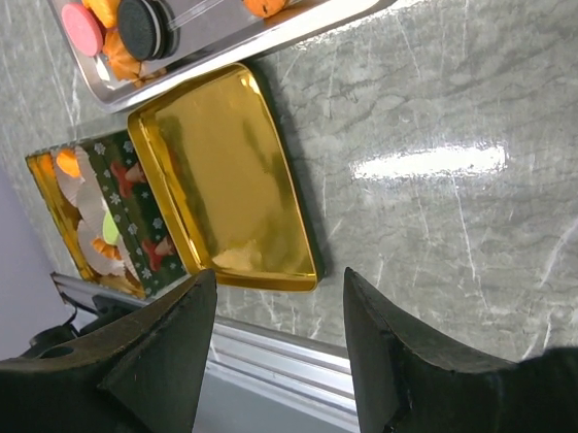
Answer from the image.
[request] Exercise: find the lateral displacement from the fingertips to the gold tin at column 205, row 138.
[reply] My estimate is 6.9 cm left.
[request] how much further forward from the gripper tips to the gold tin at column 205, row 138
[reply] 19.1 cm more.
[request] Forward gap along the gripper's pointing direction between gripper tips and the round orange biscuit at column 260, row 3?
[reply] Looks like 17.7 cm.
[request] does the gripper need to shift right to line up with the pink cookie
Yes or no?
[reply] No.
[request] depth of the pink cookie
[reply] Roughly 35.8 cm.
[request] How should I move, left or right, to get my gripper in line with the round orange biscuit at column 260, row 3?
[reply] left
